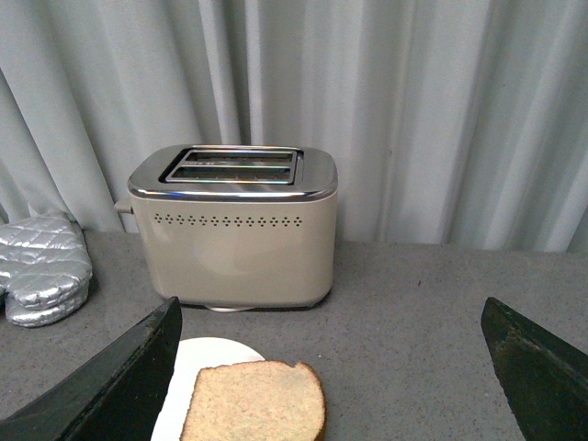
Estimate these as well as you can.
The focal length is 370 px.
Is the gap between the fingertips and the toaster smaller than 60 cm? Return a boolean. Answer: true
